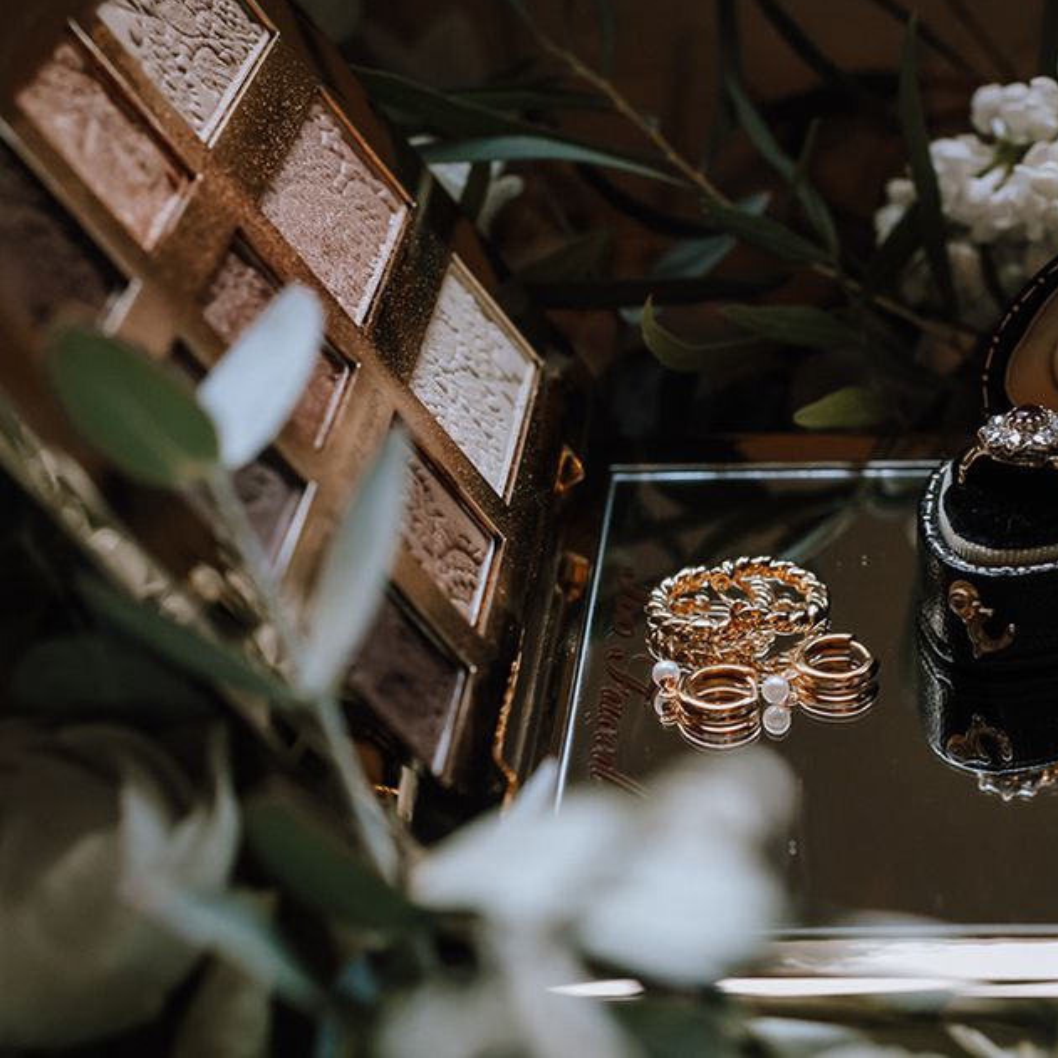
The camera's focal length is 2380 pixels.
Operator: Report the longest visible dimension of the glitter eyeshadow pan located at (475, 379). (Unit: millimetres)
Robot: 43 millimetres
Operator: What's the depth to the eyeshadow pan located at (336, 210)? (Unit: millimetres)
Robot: 424 millimetres
